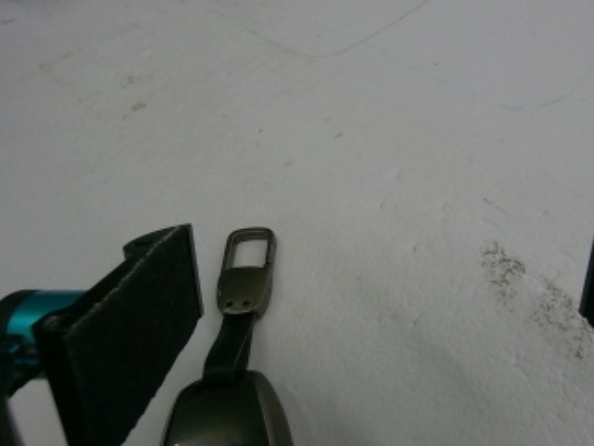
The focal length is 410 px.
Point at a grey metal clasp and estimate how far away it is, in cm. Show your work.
Location: (244, 287)
Edges: (223, 268), (271, 273)
Apparent size = √((271 - 223)² + (273 - 268)²) = 48 px
True size ≈ 2.0 cm
Distance = focal length × true size / apparent size = 410 × 2.0 / 48 = 17.1 cm
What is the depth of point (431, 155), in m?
0.207
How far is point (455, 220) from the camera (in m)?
0.182
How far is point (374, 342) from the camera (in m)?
0.151
